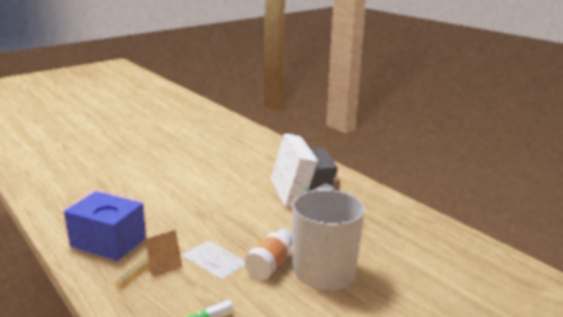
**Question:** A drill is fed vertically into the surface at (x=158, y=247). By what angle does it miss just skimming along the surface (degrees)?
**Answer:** 16

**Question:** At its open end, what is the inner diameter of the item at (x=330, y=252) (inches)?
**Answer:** 3.7

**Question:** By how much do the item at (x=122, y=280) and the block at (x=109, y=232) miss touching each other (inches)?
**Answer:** 1.6

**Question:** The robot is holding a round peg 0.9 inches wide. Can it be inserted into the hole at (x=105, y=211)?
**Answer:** yes

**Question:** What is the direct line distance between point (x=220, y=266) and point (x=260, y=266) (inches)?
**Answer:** 2.7

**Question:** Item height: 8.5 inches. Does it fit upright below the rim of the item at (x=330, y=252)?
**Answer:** no

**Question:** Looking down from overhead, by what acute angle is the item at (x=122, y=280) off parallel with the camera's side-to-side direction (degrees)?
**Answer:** 63

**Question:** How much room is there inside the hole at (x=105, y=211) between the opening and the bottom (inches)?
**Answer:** 0.3

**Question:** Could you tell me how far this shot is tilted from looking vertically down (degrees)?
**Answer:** 66

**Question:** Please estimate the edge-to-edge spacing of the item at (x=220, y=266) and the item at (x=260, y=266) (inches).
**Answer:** 0.6

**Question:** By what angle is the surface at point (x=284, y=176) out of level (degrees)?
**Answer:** 75

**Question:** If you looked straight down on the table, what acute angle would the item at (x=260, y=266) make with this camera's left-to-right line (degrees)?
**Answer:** 62

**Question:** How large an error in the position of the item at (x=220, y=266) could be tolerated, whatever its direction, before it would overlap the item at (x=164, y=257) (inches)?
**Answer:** 0.6

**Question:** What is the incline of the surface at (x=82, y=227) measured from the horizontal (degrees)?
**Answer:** 90

